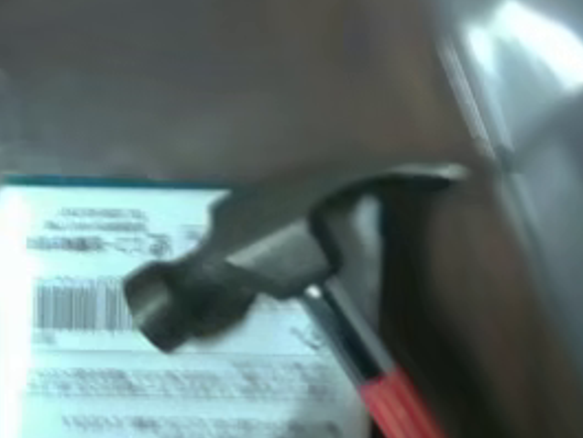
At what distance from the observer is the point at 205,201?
0.453ft

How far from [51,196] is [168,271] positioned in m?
0.027

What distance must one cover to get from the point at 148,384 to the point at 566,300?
9.5 cm

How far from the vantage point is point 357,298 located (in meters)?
0.137

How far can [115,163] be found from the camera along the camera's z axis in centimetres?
17.0

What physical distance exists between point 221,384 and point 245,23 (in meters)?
0.085

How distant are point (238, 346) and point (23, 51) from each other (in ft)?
0.297

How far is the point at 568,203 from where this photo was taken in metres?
0.162

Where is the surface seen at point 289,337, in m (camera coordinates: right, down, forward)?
(0.000, 0.022, 0.132)

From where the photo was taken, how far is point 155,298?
13.3cm

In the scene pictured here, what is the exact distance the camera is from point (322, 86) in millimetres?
168

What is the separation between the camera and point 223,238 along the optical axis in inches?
5.30

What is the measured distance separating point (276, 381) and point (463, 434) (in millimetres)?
54

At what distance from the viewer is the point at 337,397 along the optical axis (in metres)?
0.133

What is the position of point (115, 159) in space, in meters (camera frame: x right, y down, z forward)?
(-0.040, -0.013, 0.170)

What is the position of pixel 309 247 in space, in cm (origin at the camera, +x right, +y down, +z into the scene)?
(0.3, 0.5, 13.0)

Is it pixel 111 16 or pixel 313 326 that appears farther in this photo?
pixel 111 16

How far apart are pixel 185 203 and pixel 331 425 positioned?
0.165ft

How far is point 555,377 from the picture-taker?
158 mm

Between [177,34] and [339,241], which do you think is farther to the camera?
[177,34]

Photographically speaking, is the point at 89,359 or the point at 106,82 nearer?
the point at 89,359
